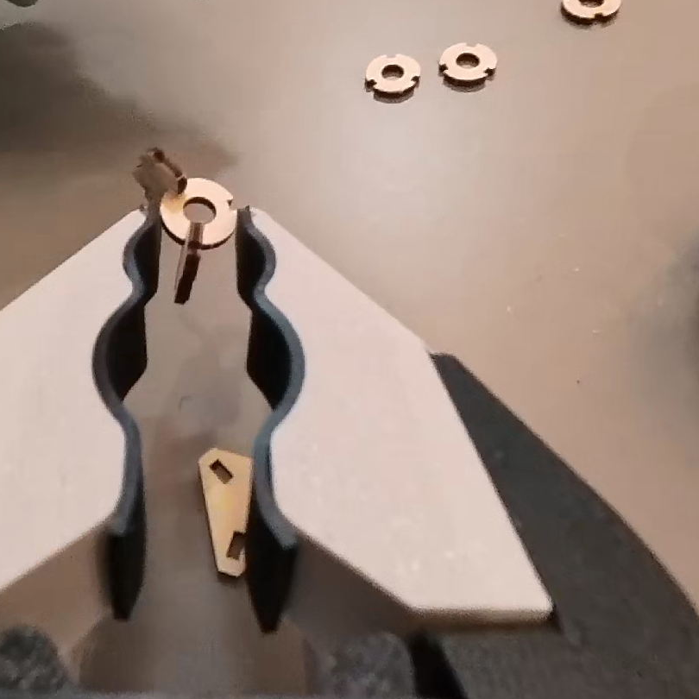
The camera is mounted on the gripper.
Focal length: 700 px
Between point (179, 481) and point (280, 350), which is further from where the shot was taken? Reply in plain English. Of point (280, 350) and point (179, 481), the camera is farther from point (179, 481).
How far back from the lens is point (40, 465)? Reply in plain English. Point (40, 465) appears at a camera distance of 3 inches.
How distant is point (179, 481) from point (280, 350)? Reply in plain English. The real-world distance between point (280, 350) and point (179, 481) is approximately 3 inches.
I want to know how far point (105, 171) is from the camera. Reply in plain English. Point (105, 171) appears at a camera distance of 8 inches.
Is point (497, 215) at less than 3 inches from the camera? No
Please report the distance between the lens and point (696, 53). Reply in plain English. Point (696, 53) sits 9 inches from the camera.
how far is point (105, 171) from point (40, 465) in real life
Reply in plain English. The straight-line distance between point (40, 465) and point (105, 171) is 7 inches.
